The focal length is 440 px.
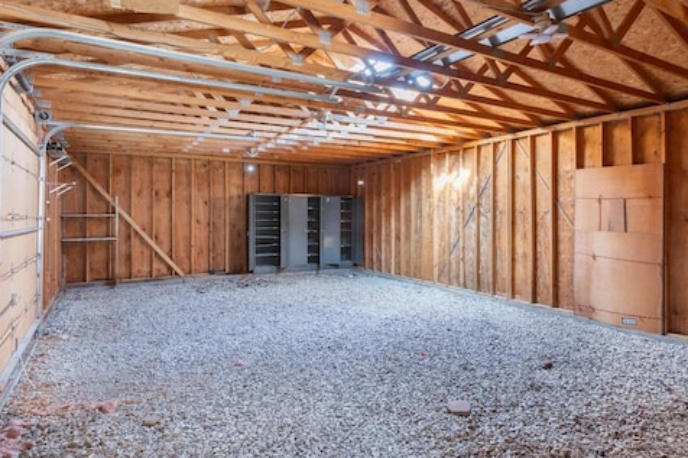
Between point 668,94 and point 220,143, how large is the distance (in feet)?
23.7

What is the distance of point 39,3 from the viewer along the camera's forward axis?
11.0 ft

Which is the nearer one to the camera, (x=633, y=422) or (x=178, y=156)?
(x=633, y=422)

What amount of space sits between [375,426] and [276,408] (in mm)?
765

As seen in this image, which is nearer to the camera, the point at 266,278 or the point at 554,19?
the point at 554,19

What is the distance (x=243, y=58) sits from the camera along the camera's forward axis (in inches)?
146

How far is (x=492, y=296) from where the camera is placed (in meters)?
7.35

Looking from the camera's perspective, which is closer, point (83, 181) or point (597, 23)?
point (597, 23)

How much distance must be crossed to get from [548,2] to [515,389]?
294 centimetres

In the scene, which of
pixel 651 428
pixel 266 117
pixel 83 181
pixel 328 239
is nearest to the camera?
pixel 651 428

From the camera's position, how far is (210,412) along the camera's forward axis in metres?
3.20

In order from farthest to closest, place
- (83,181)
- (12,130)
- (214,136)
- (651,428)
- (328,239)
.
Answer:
(328,239), (83,181), (214,136), (12,130), (651,428)

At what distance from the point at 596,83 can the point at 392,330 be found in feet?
11.8

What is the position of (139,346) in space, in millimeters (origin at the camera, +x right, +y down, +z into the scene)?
(-2192, 1259, 4941)

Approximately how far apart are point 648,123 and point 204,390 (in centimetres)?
583

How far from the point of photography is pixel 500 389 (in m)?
3.50

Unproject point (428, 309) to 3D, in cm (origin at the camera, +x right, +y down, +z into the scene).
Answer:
(131, 124, 665)

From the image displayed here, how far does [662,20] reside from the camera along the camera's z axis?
3.80 metres

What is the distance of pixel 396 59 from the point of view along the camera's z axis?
378 cm

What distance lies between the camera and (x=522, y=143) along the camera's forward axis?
22.5 ft

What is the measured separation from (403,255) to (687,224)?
566cm

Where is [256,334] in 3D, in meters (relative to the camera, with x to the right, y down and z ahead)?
(-1.02, 1.25, 5.32)

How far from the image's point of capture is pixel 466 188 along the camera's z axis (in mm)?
8009
